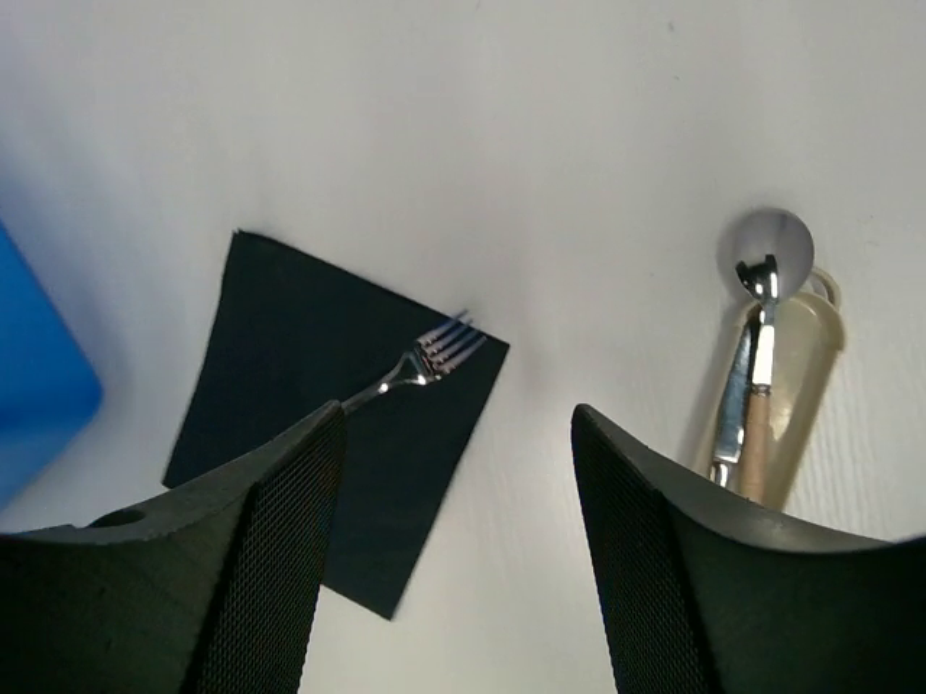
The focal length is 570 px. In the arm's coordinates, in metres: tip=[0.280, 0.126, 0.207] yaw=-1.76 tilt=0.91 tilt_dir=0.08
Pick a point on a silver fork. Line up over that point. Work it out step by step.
Silver fork: pixel (439, 353)
Spot straight below the gripper: (566, 375)
Gap right in the picture ≈ -0.078 m
Gap up in the picture ≈ 0.012 m
Picture right, in the arm's axes = (cos(yaw), sin(yaw)) = (cos(-1.76), sin(-1.76)) = (-0.188, -0.982)
Picture up, in the arm's axes = (-sin(yaw), cos(yaw)) = (0.982, -0.188)
Move = gap right * picture right + gap up * picture up = -0.078 * (-0.188, -0.982) + 0.012 * (0.982, -0.188) = (0.026, 0.074) m
New position = tip + move = (0.280, 0.126) + (0.026, 0.074) = (0.306, 0.200) m
Distance to move = sqrt(0.026^2 + 0.074^2) = 0.078 m
Already lined up (within 0.02 m)? 0.078 >= 0.02, so no
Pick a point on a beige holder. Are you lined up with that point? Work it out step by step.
Beige holder: pixel (808, 324)
Spot straight below the gripper: (566, 375)
Gap right in the picture ≈ 0.125 m
Gap up in the picture ≈ 0.029 m
Picture right, in the arm's axes = (cos(yaw), sin(yaw)) = (cos(-1.76), sin(-1.76)) = (-0.188, -0.982)
Picture up, in the arm's axes = (-sin(yaw), cos(yaw)) = (0.982, -0.188)
Move = gap right * picture right + gap up * picture up = 0.125 * (-0.188, -0.982) + 0.029 * (0.982, -0.188) = (0.005, -0.128) m
New position = tip + move = (0.280, 0.126) + (0.005, -0.128) = (0.285, -0.002) m
Distance to move = sqrt(0.005^2 + (-0.128)^2) = 0.128 m
Lined up (within 0.02 m)? 0.128 >= 0.02, so no
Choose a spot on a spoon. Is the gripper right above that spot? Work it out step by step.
Spoon: pixel (773, 253)
Spot straight below the gripper: (566, 375)
Gap right in the picture ≈ 0.107 m
Gap up in the picture ≈ 0.065 m
Picture right, in the arm's axes = (cos(yaw), sin(yaw)) = (cos(-1.76), sin(-1.76)) = (-0.188, -0.982)
Picture up, in the arm's axes = (-sin(yaw), cos(yaw)) = (0.982, -0.188)
Move = gap right * picture right + gap up * picture up = 0.107 * (-0.188, -0.982) + 0.065 * (0.982, -0.188) = (0.044, -0.117) m
New position = tip + move = (0.280, 0.126) + (0.044, -0.117) = (0.324, 0.009) m
Distance to move = sqrt(0.044^2 + (-0.117)^2) = 0.125 m
Lined up (within 0.02 m)? 0.125 >= 0.02, so no
